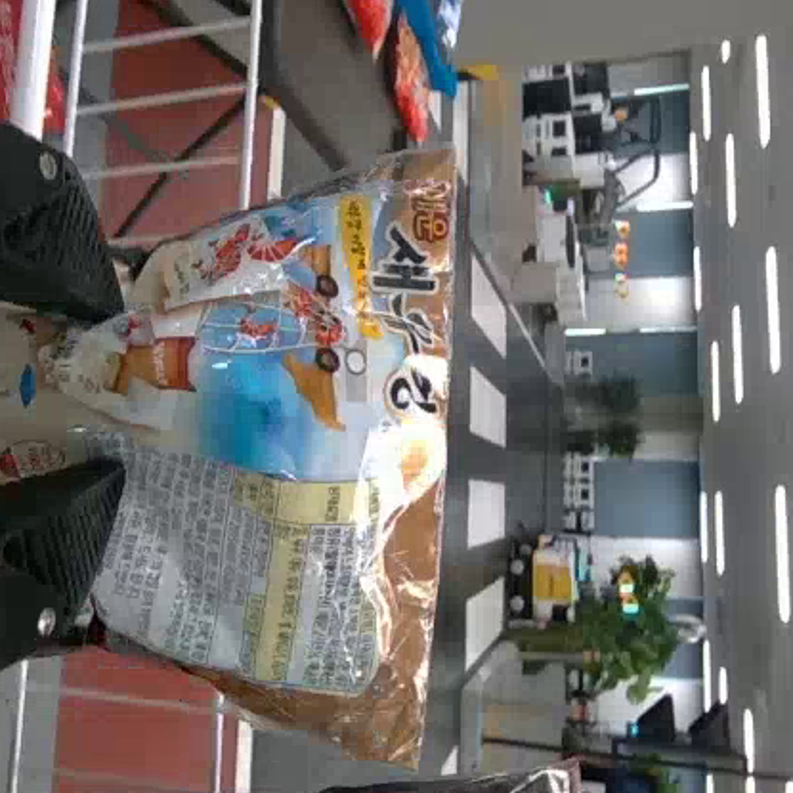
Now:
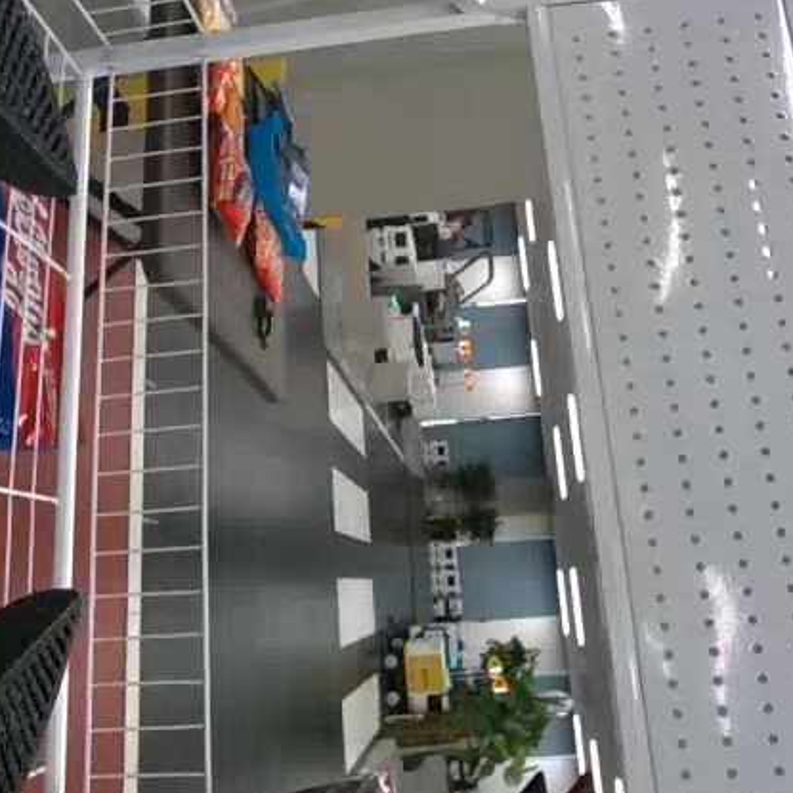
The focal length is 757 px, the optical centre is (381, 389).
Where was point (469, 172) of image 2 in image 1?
[658, 4]
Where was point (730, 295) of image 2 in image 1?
out of view
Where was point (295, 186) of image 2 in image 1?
[447, 1]
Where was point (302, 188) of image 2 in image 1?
[455, 6]
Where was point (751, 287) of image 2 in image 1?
out of view
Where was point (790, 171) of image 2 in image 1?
out of view
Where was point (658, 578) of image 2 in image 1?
out of view
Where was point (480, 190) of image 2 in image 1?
[670, 28]
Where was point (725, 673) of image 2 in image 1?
out of view
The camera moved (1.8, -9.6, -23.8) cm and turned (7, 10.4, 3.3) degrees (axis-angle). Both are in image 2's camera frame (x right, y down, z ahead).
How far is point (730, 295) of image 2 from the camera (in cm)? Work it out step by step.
Same point in image 1: out of view, so can't triangulate
Depth ≈ 47.6 cm
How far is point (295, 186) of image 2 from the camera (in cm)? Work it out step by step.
Same point in image 1: (447, 1)
Lens distortion: small
Without the rotation = (447, 1) rotated by (-7, -10.4, -3.3) degrees = (290, 111)
Parallax in y = 111 - 186 = -75 px
Pixels from centre = 111 - 389 = -278 px
Depth = (focal length × move down - pixels from centre × move ahead) / parallax = (757 × (-9.6) - (-278) × (-23.8)) / (-75) = (-7267.2 - 6616.4) / (-75) = -13883.6 / (-75) = 185.1 cm
